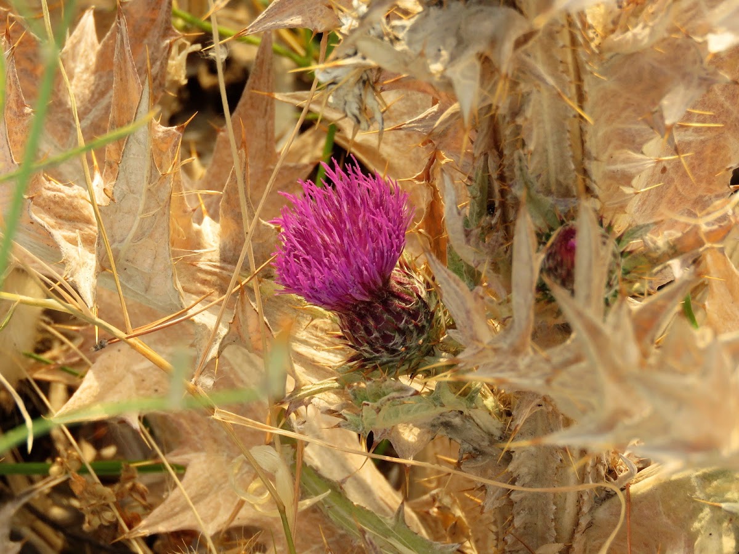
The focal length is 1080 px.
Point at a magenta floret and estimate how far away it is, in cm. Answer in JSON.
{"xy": [342, 237], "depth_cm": 21.5}
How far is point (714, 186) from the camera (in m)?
0.23
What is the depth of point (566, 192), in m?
0.20
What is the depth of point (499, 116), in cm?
19.7
